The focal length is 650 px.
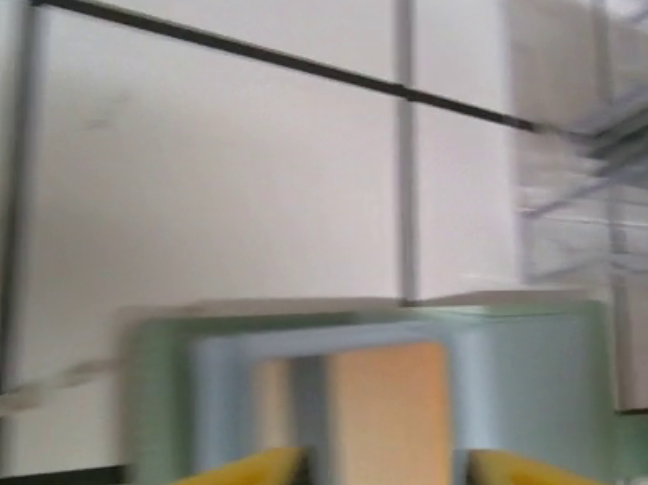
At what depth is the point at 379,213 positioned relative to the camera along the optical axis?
0.179 m

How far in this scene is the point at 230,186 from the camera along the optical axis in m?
0.157

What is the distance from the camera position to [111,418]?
13.7 centimetres

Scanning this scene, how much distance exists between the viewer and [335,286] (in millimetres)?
169

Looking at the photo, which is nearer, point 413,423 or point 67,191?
point 67,191

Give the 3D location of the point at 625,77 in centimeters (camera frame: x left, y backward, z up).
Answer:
(-12.3, -25.2, 6.7)

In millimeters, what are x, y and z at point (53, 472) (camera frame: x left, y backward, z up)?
(53, -130, -45)

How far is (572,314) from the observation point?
0.689ft

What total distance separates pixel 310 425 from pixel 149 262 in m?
0.052

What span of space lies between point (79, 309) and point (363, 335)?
0.065 metres

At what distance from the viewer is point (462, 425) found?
0.174 m

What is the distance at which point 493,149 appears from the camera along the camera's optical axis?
20.6 cm

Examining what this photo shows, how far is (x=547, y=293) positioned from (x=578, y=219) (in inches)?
1.27

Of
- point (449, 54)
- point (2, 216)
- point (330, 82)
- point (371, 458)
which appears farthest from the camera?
point (449, 54)

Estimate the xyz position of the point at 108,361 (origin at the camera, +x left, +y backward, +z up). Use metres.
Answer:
(0.045, -0.138, -0.025)

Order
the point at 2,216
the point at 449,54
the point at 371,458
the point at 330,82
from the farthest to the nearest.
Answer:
the point at 449,54, the point at 330,82, the point at 371,458, the point at 2,216

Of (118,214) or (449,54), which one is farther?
(449,54)

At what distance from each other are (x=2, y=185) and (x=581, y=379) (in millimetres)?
174

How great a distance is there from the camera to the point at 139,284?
144 millimetres

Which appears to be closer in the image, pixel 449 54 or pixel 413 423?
pixel 413 423

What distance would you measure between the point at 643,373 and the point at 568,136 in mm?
93

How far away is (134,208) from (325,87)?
6.2 centimetres

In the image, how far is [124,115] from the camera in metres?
0.147
